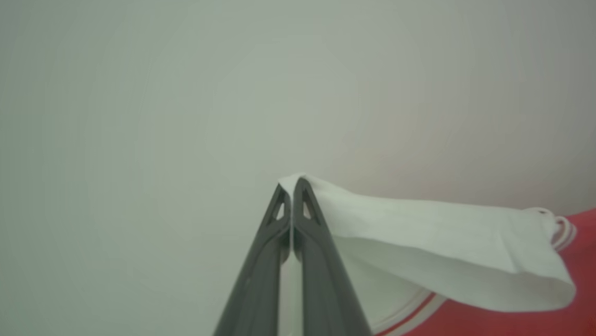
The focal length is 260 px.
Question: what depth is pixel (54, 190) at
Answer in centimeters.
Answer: 26.5 centimeters

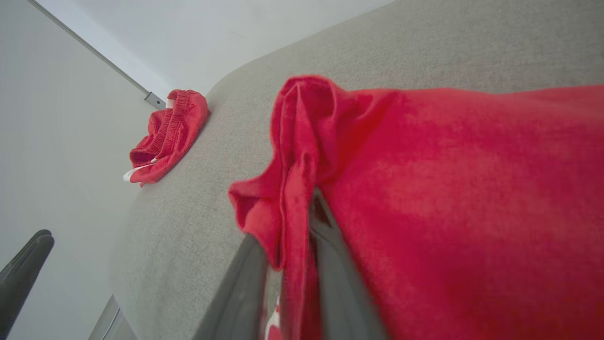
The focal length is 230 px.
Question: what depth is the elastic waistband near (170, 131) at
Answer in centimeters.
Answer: 36.1 centimeters

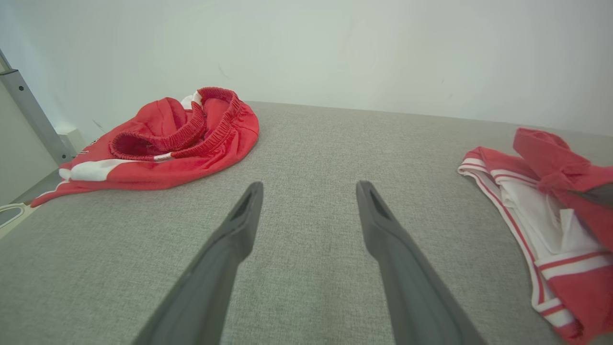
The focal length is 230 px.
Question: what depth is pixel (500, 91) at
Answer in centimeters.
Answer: 54.9 centimeters

